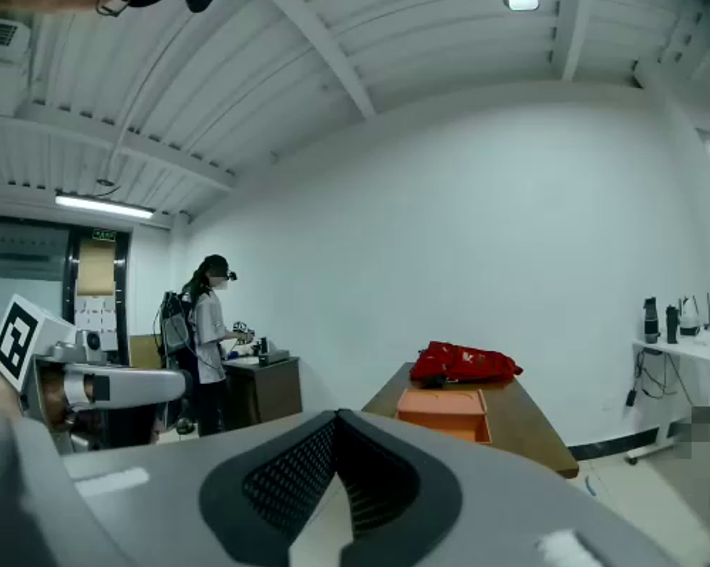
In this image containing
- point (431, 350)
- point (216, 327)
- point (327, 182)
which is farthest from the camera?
point (327, 182)

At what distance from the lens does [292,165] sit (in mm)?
1951

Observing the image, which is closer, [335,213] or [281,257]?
[335,213]

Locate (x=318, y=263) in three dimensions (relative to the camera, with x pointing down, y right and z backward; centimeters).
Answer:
(-16.3, -29.5, -171.1)

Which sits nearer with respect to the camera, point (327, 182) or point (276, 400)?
point (276, 400)

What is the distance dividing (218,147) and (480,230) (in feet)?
8.21

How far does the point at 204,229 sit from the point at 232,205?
0.74 metres

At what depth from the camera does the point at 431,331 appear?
128.7 centimetres

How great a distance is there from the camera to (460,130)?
4.252 feet

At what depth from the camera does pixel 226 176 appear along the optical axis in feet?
7.47

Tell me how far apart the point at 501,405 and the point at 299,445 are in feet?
2.63

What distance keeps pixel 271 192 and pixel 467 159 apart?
1765mm

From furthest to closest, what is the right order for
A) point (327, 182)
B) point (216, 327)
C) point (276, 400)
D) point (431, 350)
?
point (327, 182) → point (276, 400) → point (216, 327) → point (431, 350)

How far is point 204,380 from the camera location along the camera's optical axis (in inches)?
45.77

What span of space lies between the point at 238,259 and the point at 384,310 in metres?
1.73

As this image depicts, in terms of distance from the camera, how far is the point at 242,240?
2189 millimetres

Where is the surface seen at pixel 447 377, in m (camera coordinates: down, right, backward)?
(0.404, 0.415, -0.858)

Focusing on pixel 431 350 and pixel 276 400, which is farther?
pixel 276 400

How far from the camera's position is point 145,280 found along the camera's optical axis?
2.60 metres

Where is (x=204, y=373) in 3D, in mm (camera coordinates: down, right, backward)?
(585, -1019, -1172)

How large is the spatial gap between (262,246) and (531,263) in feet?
7.10

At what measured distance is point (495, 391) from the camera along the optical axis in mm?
697

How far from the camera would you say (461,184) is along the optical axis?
1278mm
